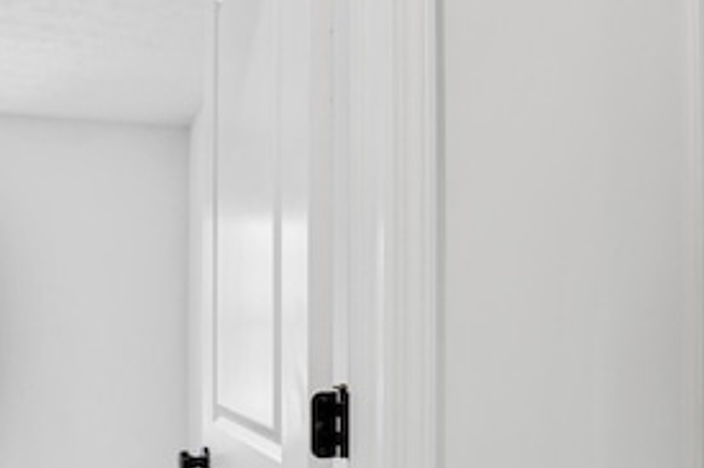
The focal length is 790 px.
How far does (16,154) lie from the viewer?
4.82 m

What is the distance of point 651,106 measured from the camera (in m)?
1.26

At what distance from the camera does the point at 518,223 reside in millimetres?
1164

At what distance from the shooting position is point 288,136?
131 cm

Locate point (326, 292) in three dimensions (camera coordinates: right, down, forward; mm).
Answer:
(-39, 91, 1168)

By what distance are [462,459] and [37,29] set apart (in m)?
3.07

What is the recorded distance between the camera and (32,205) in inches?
190

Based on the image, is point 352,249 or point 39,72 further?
point 39,72

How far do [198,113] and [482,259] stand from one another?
12.9 ft

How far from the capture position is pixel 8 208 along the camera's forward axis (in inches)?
188

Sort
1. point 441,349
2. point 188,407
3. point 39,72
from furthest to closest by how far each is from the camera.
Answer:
1. point 188,407
2. point 39,72
3. point 441,349

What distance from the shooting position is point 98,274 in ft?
16.1

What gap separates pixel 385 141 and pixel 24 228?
4217 millimetres

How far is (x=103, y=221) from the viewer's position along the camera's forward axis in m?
4.95

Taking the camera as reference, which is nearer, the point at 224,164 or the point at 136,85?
the point at 224,164

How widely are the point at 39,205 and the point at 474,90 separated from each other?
421cm

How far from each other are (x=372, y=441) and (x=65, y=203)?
424cm

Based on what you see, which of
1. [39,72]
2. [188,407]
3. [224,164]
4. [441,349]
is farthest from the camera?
[188,407]

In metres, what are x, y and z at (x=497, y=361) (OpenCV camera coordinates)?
(0.21, 0.19, 1.13)

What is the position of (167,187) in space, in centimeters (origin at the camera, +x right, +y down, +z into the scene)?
(-118, -27, 509)

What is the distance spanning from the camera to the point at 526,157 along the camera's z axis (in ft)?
3.87

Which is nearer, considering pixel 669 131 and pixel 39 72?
pixel 669 131

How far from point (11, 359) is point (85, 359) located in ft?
1.42
